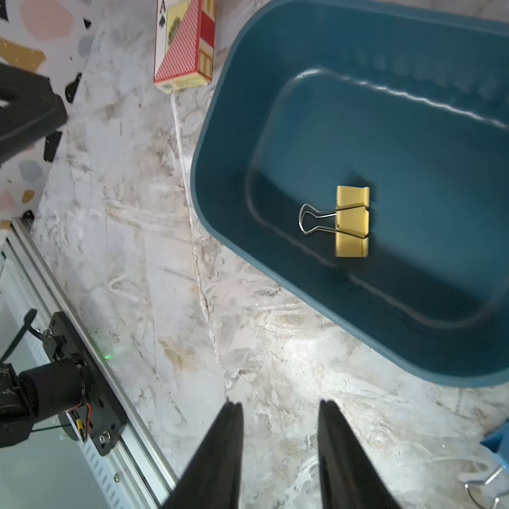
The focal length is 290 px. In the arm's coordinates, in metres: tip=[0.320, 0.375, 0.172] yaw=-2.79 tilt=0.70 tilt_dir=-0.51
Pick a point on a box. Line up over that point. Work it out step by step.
Box: at (185, 18)
Going straight down, the gripper lands at: (373, 331)
Gap right in the image ≈ -0.175 m
Gap up in the image ≈ 0.283 m
Image right, in the arm's axes = (cos(yaw), sin(yaw)) = (cos(-2.79), sin(-2.79)) = (-0.939, -0.344)
Image up, in the arm's axes = (-sin(yaw), cos(yaw)) = (0.344, -0.939)
Move = gap right × image right + gap up × image up = -0.175 × (-0.939, -0.344) + 0.283 × (0.344, -0.939) = (0.262, -0.206) m
New position = tip + move = (0.320, 0.375) + (0.262, -0.206) = (0.582, 0.169) m
Length of the move = √(0.262² + (-0.206)²) = 0.333 m
Lined up before the move (within 0.02 m)? 0.333 ≥ 0.02, so no
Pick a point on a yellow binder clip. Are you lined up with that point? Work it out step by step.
Yellow binder clip: at (350, 230)
Going straight down, the gripper lands at: (373, 331)
Gap right in the image ≈ -0.013 m
Gap up in the image ≈ 0.073 m
Image right, in the arm's axes = (cos(yaw), sin(yaw)) = (cos(-2.79), sin(-2.79)) = (-0.939, -0.344)
Image up, in the arm's axes = (-sin(yaw), cos(yaw)) = (0.344, -0.939)
Move = gap right × image right + gap up × image up = -0.013 × (-0.939, -0.344) + 0.073 × (0.344, -0.939) = (0.037, -0.064) m
New position = tip + move = (0.320, 0.375) + (0.037, -0.064) = (0.357, 0.311) m
Length of the move = √(0.037² + (-0.064)²) = 0.074 m
Lined up (within 0.02 m)? 0.074 ≥ 0.02, so no
